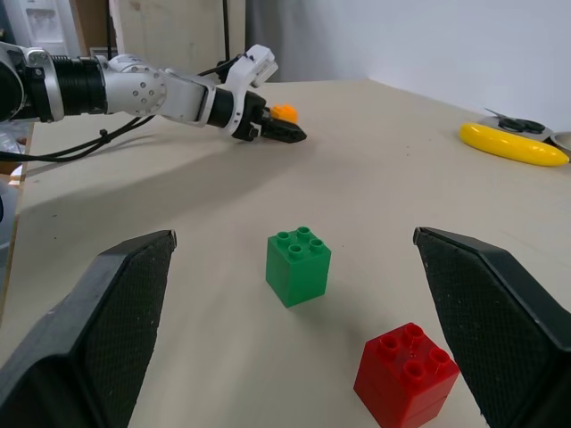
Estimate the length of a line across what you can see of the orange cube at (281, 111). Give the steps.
True size ≈ 4.5 cm
Edges: (269, 108), (298, 116)
Size in pixels = √((298 − 269)² + (116 − 108)²) = 30 px
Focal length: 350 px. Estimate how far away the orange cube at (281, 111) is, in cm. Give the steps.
Distance from the camera = focal length × true size ÷ size in pixels = 350 × 4.5 ÷ 30 = 52.5 cm
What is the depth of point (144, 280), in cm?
8.0
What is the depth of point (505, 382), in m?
0.065
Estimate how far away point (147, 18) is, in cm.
120.5
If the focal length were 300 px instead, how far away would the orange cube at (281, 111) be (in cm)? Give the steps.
Distance from the camera = focal length × true size ÷ size in pixels = 300 × 4.5 ÷ 30 = 45.0 cm
